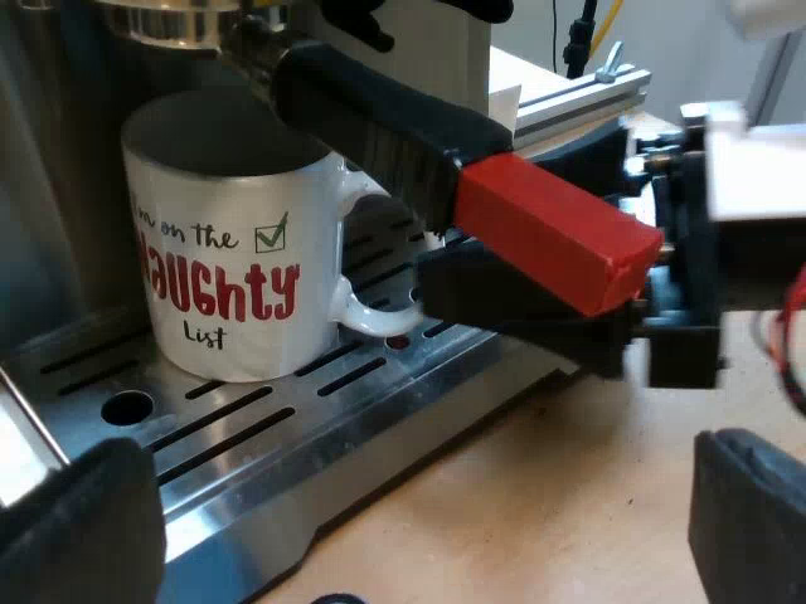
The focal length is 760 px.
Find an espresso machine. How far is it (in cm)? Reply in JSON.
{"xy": [261, 464], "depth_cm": 28.4}
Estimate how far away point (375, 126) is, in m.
0.191
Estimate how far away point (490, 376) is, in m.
0.349
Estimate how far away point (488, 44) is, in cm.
42.9
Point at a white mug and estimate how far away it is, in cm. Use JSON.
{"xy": [242, 201], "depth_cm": 26.2}
